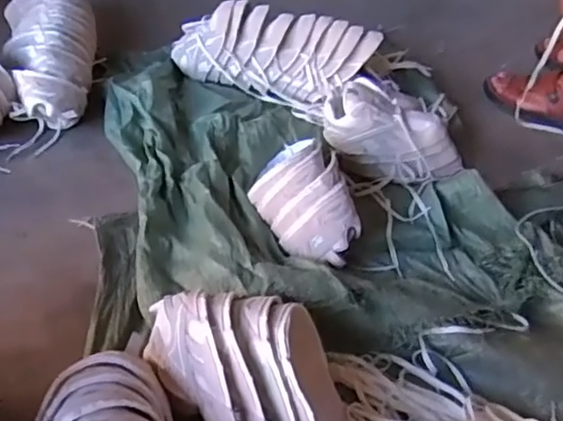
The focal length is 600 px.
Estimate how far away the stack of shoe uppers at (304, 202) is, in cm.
97.2
